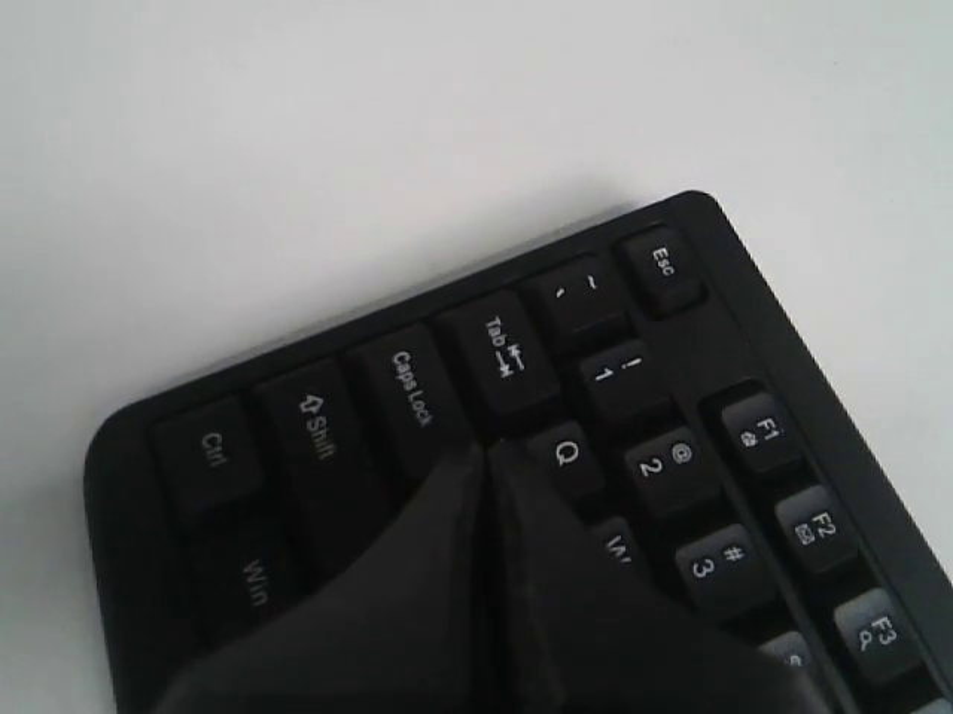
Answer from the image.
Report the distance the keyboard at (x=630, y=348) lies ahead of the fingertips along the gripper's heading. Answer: 3.2 centimeters
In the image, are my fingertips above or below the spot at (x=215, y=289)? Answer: below
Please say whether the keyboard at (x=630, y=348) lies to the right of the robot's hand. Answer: yep
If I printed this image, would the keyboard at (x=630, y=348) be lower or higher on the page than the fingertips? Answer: higher
